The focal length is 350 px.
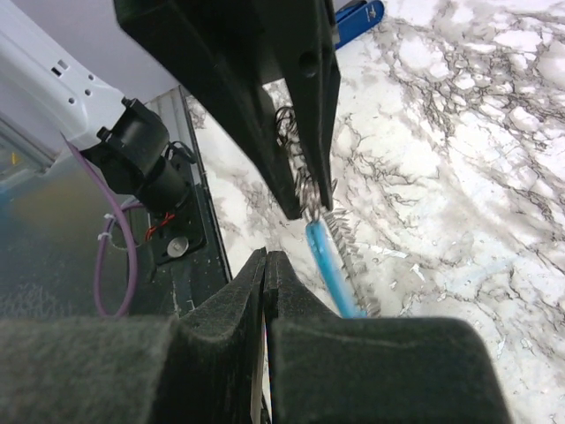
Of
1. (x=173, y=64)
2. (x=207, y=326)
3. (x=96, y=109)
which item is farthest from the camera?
(x=96, y=109)

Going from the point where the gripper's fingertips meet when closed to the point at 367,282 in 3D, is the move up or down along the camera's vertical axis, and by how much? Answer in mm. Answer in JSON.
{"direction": "down", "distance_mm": 48}

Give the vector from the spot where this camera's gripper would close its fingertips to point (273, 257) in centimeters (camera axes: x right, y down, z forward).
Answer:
(0.3, -0.2, -1.7)

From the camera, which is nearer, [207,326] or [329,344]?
[329,344]

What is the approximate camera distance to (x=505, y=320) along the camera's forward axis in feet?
0.92

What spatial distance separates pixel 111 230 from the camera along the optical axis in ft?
1.64

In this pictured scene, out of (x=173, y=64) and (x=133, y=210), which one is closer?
(x=173, y=64)

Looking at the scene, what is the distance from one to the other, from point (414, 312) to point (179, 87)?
0.58m

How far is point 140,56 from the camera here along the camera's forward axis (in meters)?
0.61

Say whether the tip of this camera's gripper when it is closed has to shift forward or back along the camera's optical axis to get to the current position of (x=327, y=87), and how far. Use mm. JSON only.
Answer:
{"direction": "forward", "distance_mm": 22}

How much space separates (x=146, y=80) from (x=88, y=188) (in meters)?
0.23

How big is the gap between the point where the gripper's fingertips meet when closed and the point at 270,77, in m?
0.10

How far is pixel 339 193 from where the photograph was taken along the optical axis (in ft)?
1.32

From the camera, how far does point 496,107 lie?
0.40 m

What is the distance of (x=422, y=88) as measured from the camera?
45.4 cm

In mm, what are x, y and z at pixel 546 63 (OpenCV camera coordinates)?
(312, -179, 410)

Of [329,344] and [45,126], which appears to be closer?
[329,344]

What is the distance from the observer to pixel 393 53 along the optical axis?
0.51 metres

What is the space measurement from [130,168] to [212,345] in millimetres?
381

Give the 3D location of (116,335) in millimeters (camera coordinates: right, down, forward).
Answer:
(-16, 12, 33)

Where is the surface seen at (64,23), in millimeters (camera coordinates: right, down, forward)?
(-347, -301, 544)

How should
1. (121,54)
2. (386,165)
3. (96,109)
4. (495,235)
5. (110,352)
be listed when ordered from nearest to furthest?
(110,352), (495,235), (96,109), (386,165), (121,54)

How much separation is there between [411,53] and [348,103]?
0.409ft

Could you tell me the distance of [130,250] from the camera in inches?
13.05

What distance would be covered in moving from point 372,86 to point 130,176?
342 mm

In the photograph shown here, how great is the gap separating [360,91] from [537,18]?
0.25 metres

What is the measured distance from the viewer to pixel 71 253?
1.648ft
